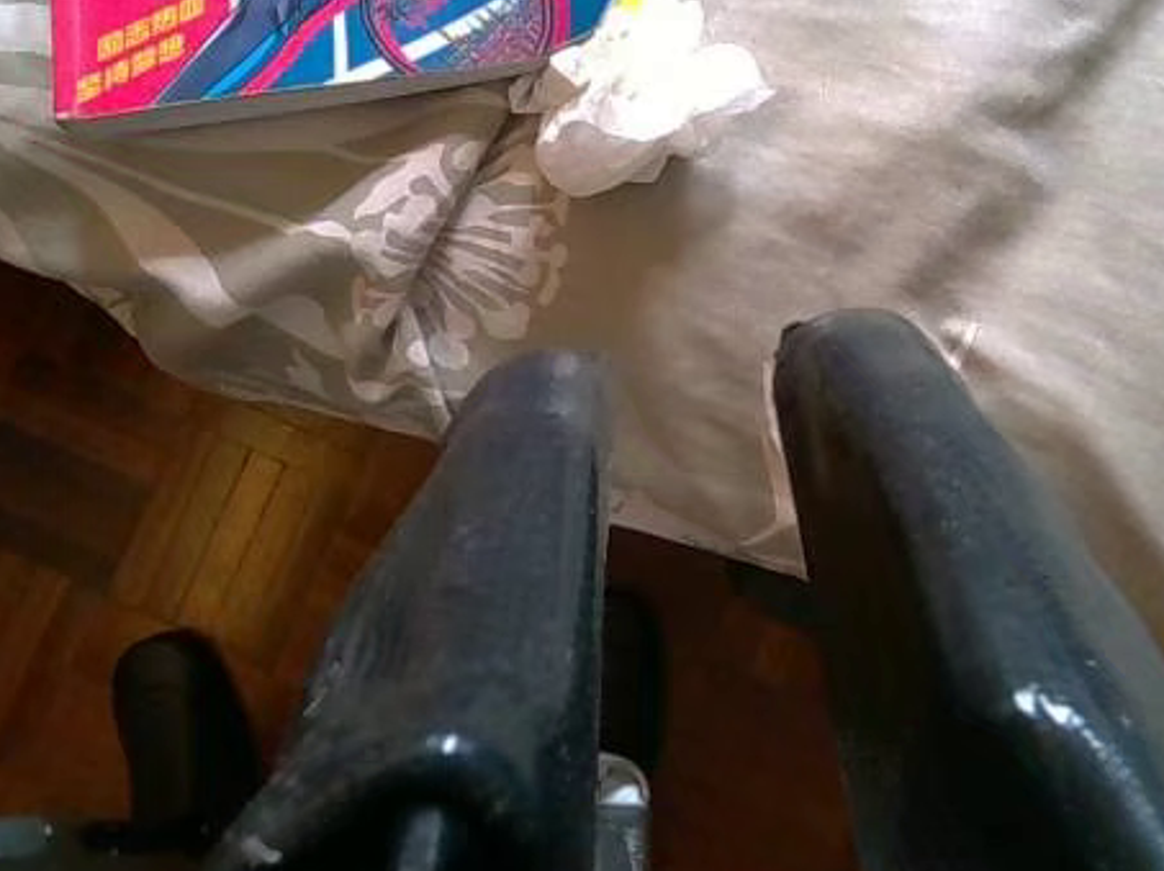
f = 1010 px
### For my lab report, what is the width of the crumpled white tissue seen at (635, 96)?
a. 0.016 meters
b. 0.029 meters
b

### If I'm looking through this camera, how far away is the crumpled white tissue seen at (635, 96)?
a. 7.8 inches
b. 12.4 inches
a

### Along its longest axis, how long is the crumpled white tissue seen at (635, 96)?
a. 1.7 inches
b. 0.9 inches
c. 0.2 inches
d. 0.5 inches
a

